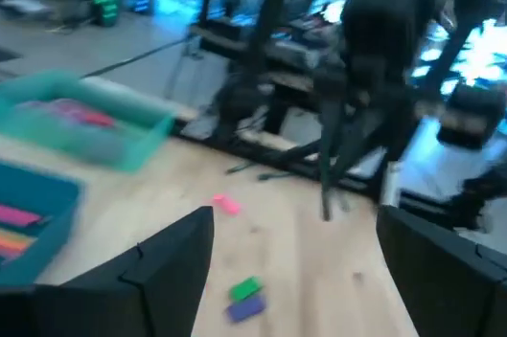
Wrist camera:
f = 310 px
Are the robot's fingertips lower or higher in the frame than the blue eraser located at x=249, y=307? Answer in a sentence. The robot's fingertips are higher in the frame.
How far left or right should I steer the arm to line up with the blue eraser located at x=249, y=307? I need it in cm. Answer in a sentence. The lateral offset of the blue eraser located at x=249, y=307 from the gripper fingertips is 3.5 centimetres left.
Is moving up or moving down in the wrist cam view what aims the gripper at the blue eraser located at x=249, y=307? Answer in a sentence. In this camera frame, the fingers aim at the blue eraser located at x=249, y=307 once they move down.
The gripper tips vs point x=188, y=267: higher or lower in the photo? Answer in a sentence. The gripper tips are higher in the photo.
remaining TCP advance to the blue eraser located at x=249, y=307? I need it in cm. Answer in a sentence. The forward distance from the fingertips along the gripper's pointing direction to the blue eraser located at x=249, y=307 is 19.1 centimetres.
